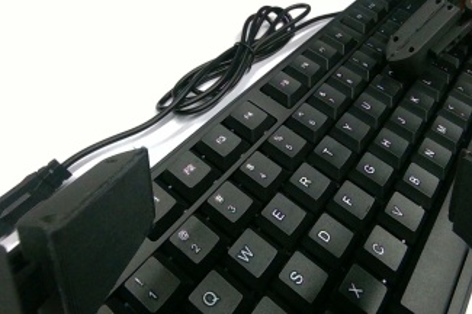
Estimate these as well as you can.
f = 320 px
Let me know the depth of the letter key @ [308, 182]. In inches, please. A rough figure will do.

Roughly 5 inches.

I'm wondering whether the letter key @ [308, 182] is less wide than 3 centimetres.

Yes.

